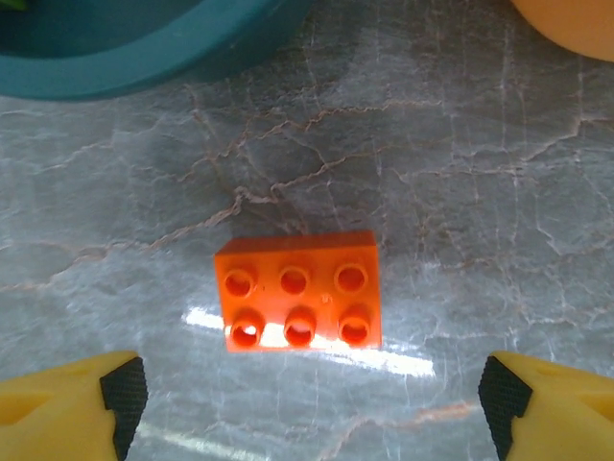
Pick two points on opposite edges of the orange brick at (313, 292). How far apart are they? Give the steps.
Actual size ~ 4.6 cm
Edge pixels: (221, 297), (378, 289)
Size in pixels = sqrt((378 - 221)**2 + (297 - 289)**2) = 157 px
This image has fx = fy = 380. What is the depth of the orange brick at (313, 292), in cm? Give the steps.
Depth = focal length * actual size / size in pixels = 380 * 4.6 / 157 = 11.1 cm
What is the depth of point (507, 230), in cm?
11.9
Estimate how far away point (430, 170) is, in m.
0.117
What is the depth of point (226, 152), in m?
0.121
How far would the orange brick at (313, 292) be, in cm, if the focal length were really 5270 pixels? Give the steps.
Depth = focal length * actual size / size in pixels = 5270 * 4.6 / 157 = 154.4 cm
